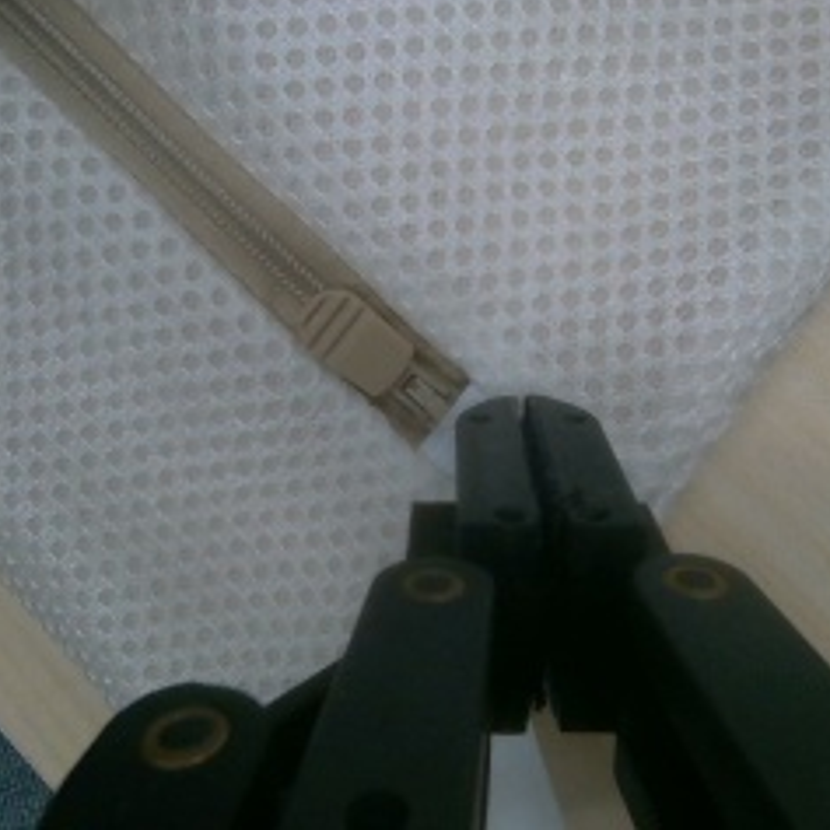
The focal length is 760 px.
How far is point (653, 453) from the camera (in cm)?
11.0
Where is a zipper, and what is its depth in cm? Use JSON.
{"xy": [236, 222], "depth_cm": 11.6}
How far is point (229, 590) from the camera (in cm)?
11.5
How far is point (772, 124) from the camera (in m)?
0.107
